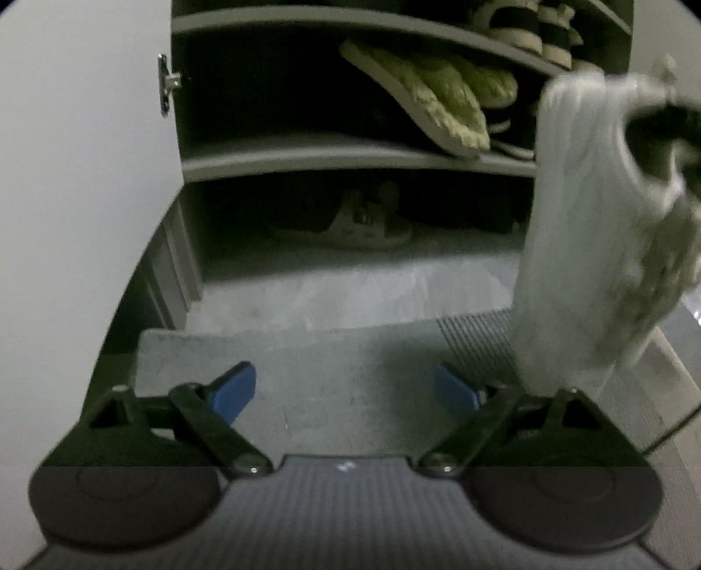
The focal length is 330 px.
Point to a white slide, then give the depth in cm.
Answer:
(350, 223), 49.8 cm

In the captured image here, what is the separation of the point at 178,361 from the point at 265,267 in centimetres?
19.5

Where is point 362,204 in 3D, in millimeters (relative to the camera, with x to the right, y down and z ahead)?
(21, -144, 522)

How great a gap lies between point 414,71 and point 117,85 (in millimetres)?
320

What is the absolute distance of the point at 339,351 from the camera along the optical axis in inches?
13.56

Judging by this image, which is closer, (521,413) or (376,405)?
(521,413)

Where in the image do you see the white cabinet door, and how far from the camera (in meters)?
(84, 175), 0.127 meters

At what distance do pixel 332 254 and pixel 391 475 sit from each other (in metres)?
0.45

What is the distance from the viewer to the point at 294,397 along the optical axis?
0.970 ft

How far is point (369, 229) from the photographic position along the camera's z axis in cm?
50.1

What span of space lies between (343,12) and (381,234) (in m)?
0.33

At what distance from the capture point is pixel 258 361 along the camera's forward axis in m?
0.32

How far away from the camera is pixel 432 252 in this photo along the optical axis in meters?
0.52

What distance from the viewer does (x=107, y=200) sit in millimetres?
155

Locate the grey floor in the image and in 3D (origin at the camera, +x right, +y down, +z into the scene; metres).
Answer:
[334,394], at (-0.015, 0.097, 0.303)

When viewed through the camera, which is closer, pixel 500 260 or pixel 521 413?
pixel 521 413

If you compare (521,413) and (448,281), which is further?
(448,281)

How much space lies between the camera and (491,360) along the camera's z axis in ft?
1.14

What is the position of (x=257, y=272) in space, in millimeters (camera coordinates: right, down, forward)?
(-127, -27, 442)

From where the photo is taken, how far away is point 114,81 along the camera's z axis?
0.453 ft
